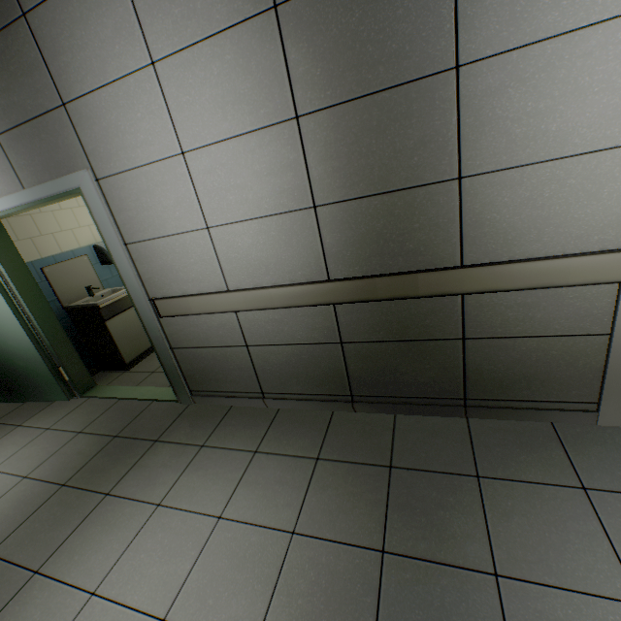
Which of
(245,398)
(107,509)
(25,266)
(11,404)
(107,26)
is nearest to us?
(107,26)

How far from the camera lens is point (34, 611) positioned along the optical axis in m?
1.67

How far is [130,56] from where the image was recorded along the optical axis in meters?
1.87

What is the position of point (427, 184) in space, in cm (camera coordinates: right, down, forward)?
(64, -68, 169)

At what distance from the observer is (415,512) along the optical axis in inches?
67.5

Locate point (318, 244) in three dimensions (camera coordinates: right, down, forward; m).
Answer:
(0.05, -0.43, 2.02)

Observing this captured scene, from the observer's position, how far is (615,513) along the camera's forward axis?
1.51m

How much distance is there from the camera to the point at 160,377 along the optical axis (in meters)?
3.75

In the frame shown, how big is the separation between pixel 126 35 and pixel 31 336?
3.10 metres

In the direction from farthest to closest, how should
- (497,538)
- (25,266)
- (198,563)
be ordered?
(25,266) → (198,563) → (497,538)

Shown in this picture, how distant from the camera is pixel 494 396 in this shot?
212cm

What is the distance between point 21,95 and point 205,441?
2.89m

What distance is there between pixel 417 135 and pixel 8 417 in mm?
5072

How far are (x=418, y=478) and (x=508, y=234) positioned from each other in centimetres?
151

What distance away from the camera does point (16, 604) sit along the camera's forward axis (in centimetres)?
172

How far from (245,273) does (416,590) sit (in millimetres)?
2021

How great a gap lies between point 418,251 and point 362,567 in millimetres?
1696

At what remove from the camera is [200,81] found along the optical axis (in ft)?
5.93

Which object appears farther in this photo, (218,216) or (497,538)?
(218,216)

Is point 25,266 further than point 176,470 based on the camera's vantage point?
Yes

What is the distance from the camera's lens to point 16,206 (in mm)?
2641

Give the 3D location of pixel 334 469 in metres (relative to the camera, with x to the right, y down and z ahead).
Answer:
(0.16, 1.06, 2.08)

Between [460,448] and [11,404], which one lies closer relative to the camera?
[460,448]
